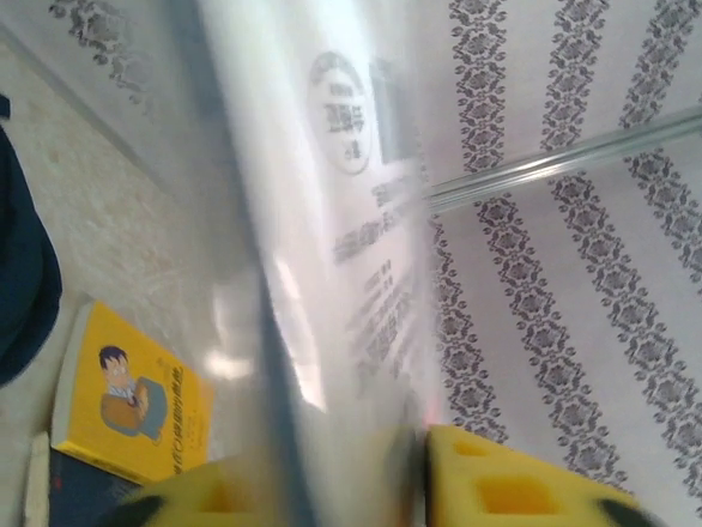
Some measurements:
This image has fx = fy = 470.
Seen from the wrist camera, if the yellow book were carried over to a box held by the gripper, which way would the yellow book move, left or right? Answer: right
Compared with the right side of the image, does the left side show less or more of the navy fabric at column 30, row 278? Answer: more
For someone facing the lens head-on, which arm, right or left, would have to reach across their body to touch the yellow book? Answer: left
